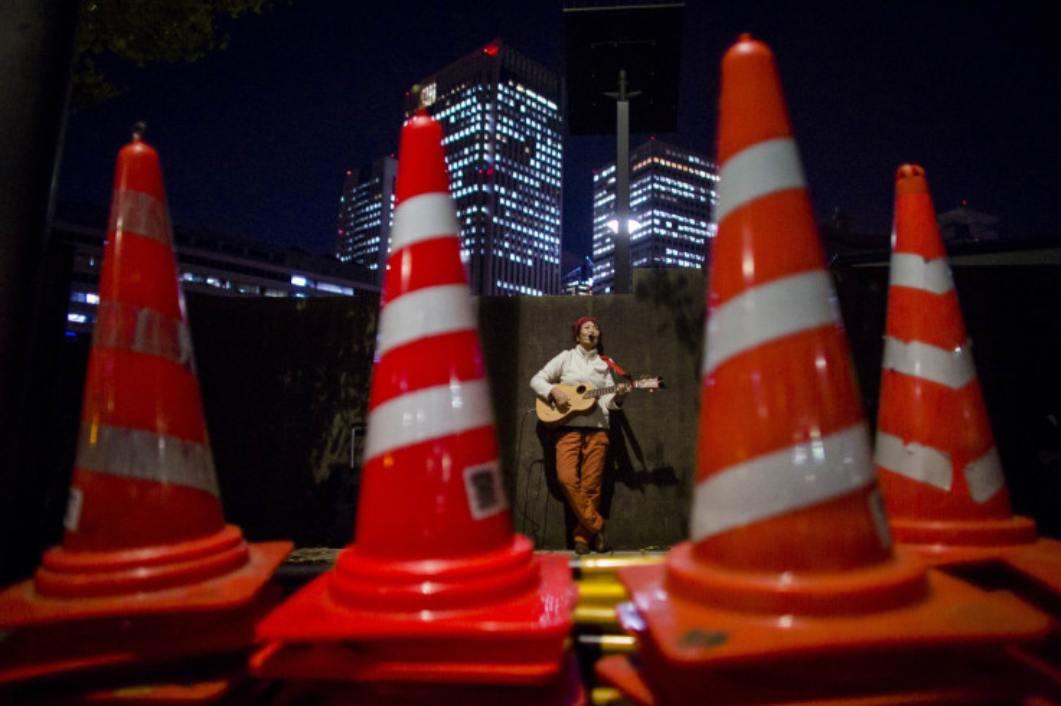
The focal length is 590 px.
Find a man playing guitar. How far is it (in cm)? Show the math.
Pixel: (583, 425)
Endpoints: (580, 319), (586, 552)
Apparent size = √((586 − 580)² + (552 − 319)²) = 233 px
Real size ≈ 164.7 cm
Depth = focal length × real size ÷ apparent size = 590 × 164.7 ÷ 233 = 417.1 cm
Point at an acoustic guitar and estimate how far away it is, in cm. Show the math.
Pixel: (584, 399)
Endpoints: (538, 414), (662, 378)
Apparent size = √((662 − 538)² + (414 − 378)²) = 129 px
Real size ≈ 91.7 cm
Depth = focal length × real size ÷ apparent size = 590 × 91.7 ÷ 129 = 419.4 cm
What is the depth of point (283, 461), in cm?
465.2
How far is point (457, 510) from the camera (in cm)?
172.7
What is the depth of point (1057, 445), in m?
4.126
